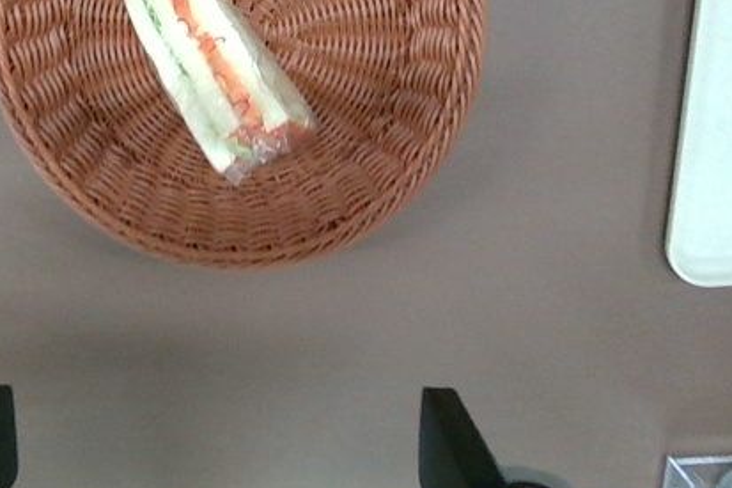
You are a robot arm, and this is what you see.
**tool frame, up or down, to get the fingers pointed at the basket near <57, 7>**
up

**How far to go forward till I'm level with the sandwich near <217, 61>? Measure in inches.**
8.3 inches

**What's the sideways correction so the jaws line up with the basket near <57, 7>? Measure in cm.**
left: 12.3 centimetres

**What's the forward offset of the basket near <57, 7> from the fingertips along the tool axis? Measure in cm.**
29.1 centimetres

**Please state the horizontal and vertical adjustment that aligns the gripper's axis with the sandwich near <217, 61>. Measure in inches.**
left: 0.7 inches, up: 3.1 inches

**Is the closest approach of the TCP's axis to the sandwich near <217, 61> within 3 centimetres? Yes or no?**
no

